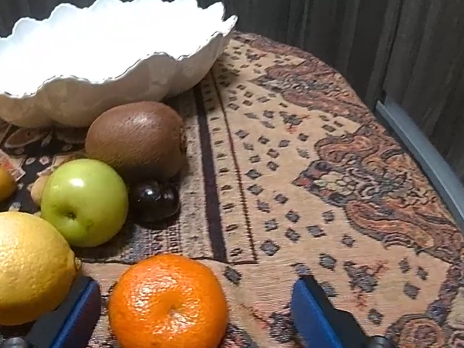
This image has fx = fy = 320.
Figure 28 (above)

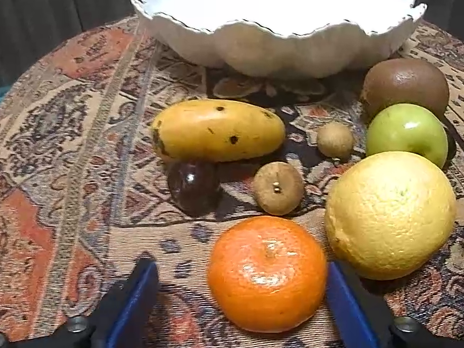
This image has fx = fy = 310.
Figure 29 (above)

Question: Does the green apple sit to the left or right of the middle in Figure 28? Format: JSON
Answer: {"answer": "left"}

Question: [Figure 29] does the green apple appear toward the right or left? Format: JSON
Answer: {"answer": "right"}

